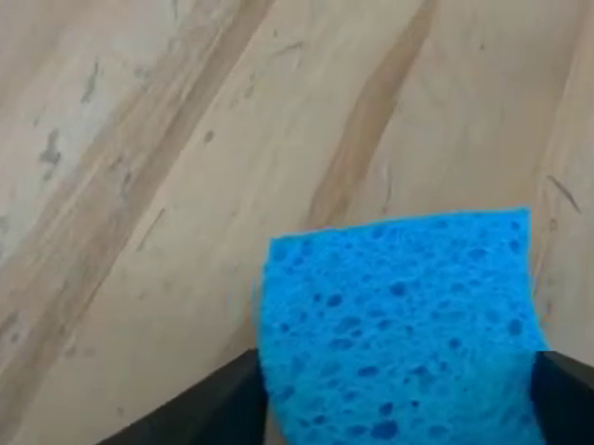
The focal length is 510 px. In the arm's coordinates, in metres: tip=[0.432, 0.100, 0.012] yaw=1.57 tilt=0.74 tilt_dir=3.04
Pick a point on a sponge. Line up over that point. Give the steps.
Sponge: at (403, 361)
Spot straight below the gripper: (407, 369)
Offset right in the picture: about -0.002 m
Offset up in the picture: about -0.001 m
Picture right, in the arm's axes = (cos(yaw), sin(yaw)) = (cos(1.57), sin(1.57)) = (0.001, 1.000)
Picture up, in the arm's axes = (-sin(yaw), cos(yaw)) = (-1.000, 0.001)
Move = offset right * picture right + offset up * picture up = -0.002 * (0.001, 1.000) + (-0.001) * (-1.000, 0.001) = (0.001, -0.002) m
New position = tip + move = (0.432, 0.100) + (0.001, -0.002) = (0.433, 0.098) m
Length of the move = sqrt(0.001^2 + (-0.002)^2) = 0.002 m
Lined up already (within 0.02 m)? 0.002 < 0.02, so yes
